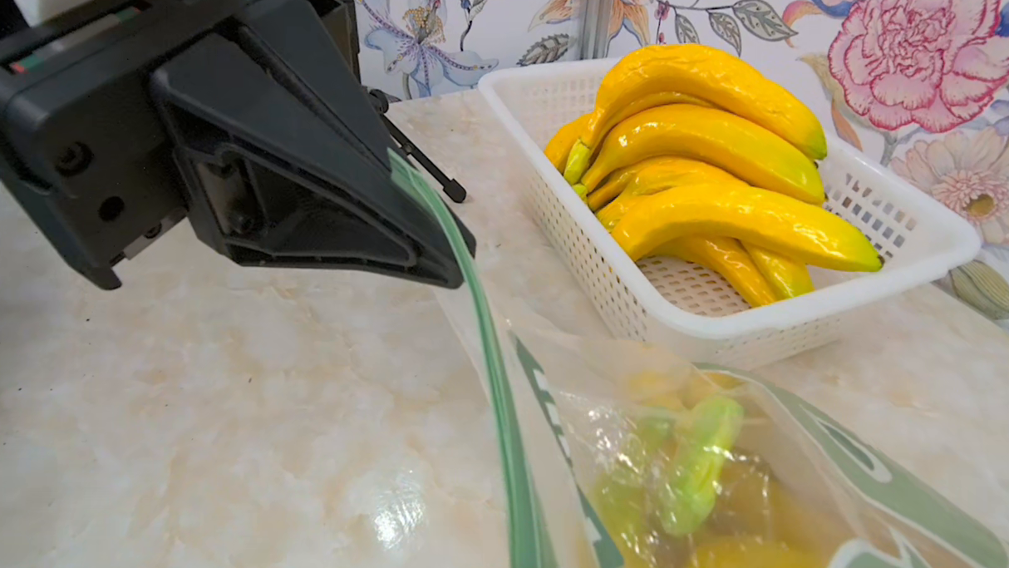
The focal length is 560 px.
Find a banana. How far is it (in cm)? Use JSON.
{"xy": [759, 218], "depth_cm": 37.5}
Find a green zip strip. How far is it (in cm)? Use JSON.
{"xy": [532, 564], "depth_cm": 8.6}
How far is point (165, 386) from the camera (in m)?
0.37
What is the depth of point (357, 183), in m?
0.14
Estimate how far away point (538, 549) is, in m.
0.09
